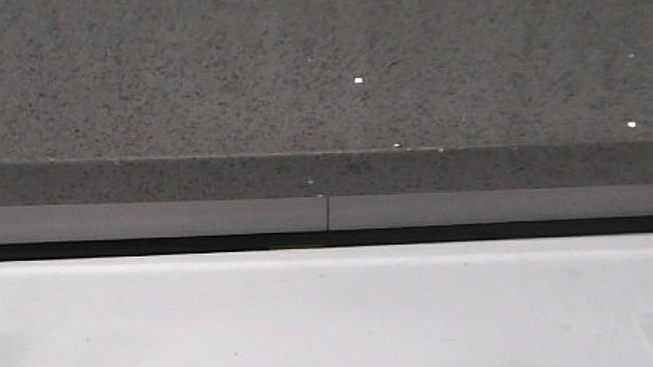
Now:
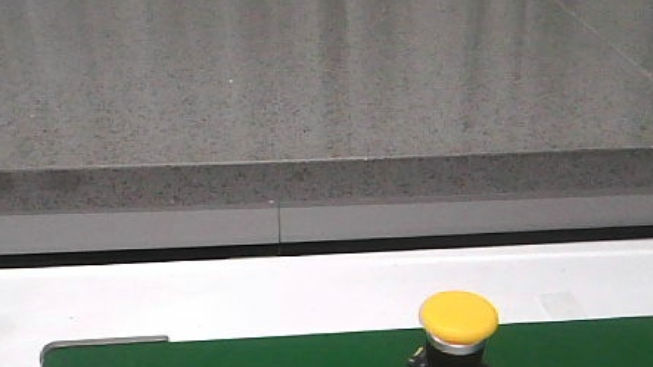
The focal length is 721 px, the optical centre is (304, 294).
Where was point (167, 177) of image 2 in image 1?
[193, 170]
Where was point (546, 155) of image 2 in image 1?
out of view
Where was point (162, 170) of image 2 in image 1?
[188, 163]
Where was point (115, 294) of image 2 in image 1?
[138, 303]
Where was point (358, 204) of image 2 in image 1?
[427, 196]
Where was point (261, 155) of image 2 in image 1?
[309, 142]
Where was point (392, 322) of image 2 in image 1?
[464, 354]
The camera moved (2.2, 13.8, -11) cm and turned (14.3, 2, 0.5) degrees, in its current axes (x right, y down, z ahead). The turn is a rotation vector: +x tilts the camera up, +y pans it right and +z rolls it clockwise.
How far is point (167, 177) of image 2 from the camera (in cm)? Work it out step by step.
In image 1: (193, 170)
Lens distortion: small
With the camera's turn undone = (193, 170) rotated by (-14.3, -2, -0.5) degrees = (168, 352)
Shift in y = 352 - 177 = 175 px
Pixels from centre = 352 - 294 = 58 px
Depth = (focal length * move down - pixels from centre * move ahead) / shift = (721 * 13.8 - 58 * (-11)) / 175 = (9949.8 - (-638)) / 175 = 10587.8 / 175 = 60.5 cm
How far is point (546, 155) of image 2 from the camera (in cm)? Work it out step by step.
In image 1: out of view, so can't triangulate
Estimated depth: about 60.4 cm
